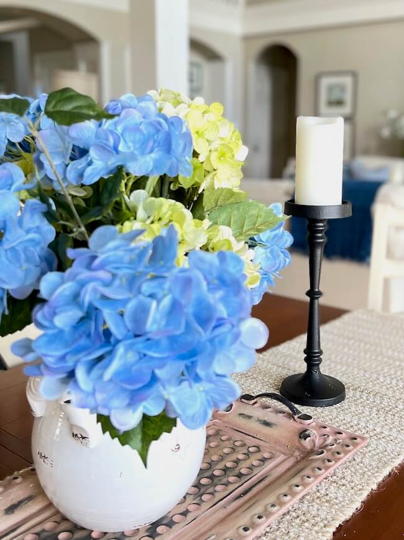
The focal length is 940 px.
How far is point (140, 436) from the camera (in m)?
0.877
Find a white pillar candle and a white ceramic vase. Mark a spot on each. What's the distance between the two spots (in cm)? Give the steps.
White pillar candle: pixel (319, 161), depth ≈ 122.9 cm
White ceramic vase: pixel (109, 467), depth ≈ 92.9 cm
Offset in the image plane ≈ 41.6 cm
Depth offset = 122.9 - 92.9 = 30.0 cm
Distance = sqrt(offset in the image plane^2 + depth offset^2) = sqrt(41.6^2 + 30.0^2) = 51.3 cm
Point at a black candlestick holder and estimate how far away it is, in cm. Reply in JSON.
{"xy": [314, 377], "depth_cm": 130.3}
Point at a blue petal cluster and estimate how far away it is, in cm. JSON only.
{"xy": [143, 330], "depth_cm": 81.1}
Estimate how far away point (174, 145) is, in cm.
89.3
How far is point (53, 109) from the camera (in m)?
0.875
